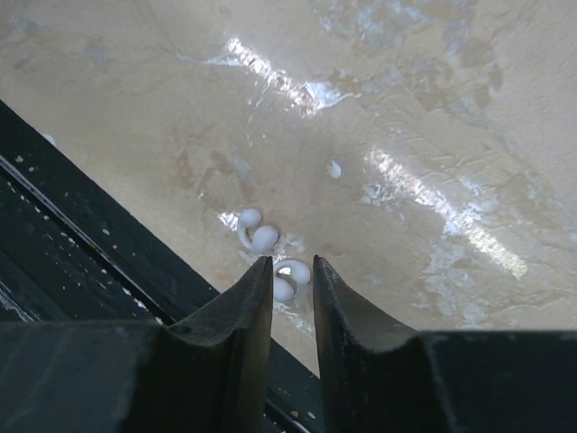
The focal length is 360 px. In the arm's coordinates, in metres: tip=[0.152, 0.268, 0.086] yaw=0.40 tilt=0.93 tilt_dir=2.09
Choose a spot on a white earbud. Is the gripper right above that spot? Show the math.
White earbud: pixel (265, 236)
Where the gripper would land: (312, 256)
Offset right in the image ~ -0.026 m
Offset up in the image ~ 0.012 m
Image right, in the arm's axes = (cos(yaw), sin(yaw)) = (cos(0.40), sin(0.40)) = (0.921, 0.389)
Image up, in the arm's axes = (-sin(yaw), cos(yaw)) = (-0.389, 0.921)
Move = offset right * image right + offset up * image up = -0.026 * (0.921, 0.389) + 0.012 * (-0.389, 0.921) = (-0.029, 0.001) m
Target = tip + move = (0.152, 0.268) + (-0.029, 0.001) = (0.123, 0.269) m
Distance to move = sqrt((-0.029)**2 + 0.001**2) = 0.029 m
Lined up (within 0.02 m)? 0.029 >= 0.02, so no
